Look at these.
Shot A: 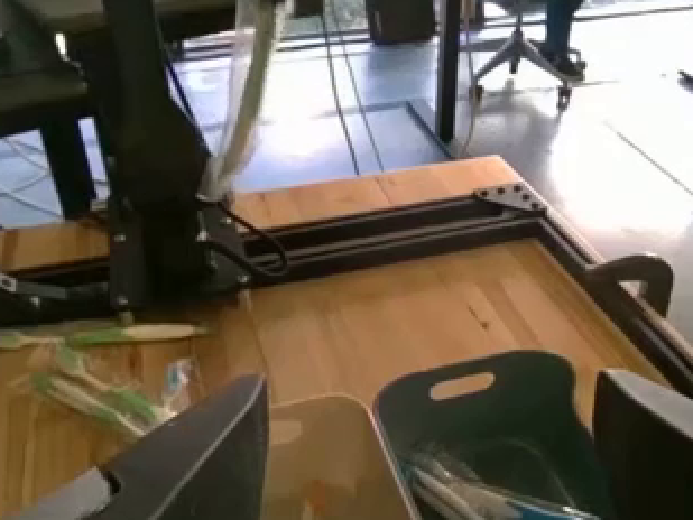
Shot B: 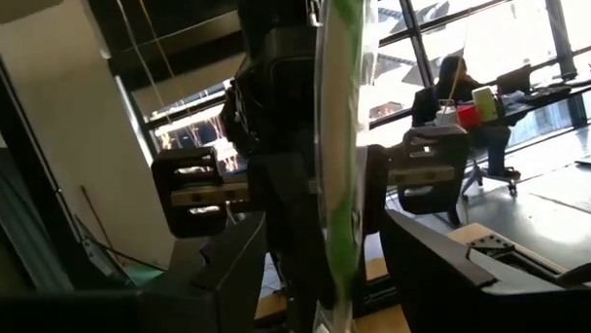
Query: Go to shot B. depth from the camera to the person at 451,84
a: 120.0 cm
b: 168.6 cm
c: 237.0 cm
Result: c: 237.0 cm
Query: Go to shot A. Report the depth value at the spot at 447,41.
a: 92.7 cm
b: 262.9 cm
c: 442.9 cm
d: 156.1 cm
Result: b: 262.9 cm
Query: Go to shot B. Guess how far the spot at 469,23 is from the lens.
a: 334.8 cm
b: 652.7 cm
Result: a: 334.8 cm
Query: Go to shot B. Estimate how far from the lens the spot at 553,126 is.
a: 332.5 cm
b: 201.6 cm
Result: a: 332.5 cm
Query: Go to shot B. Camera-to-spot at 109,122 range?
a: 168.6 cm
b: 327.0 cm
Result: b: 327.0 cm
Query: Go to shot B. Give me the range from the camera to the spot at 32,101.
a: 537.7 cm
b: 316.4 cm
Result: b: 316.4 cm
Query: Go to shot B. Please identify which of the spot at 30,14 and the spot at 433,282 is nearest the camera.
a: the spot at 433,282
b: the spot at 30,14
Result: a: the spot at 433,282
